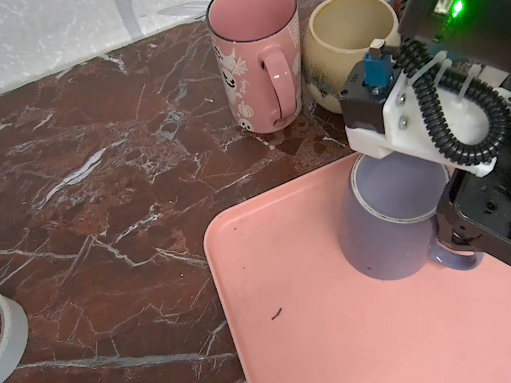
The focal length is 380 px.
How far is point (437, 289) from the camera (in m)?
0.334
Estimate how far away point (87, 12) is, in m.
0.527
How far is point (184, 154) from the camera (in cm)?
44.2
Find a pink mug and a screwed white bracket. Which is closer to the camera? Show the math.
Pink mug: pixel (254, 8), depth: about 38.4 cm
Screwed white bracket: pixel (404, 136), depth: about 21.3 cm
Depths: 21.3 < 38.4
Closer to the camera: screwed white bracket
